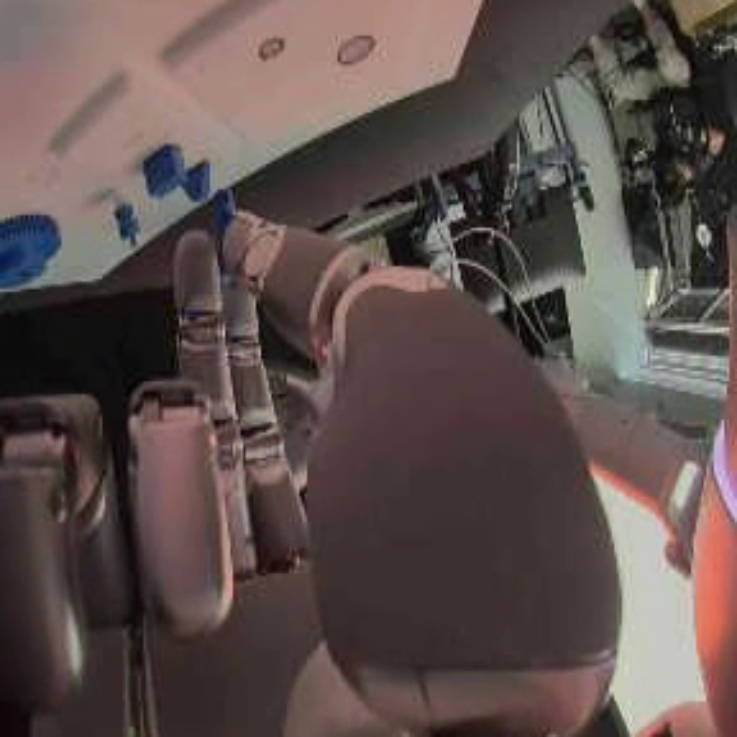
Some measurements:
What depth does the camera see the point at (157,131) at?

14.0 centimeters

At what distance from the camera does the point at (72,124) appear?

10.0 centimeters

What distance separates the pegs at (162,162) from the camera?

15.4 centimeters

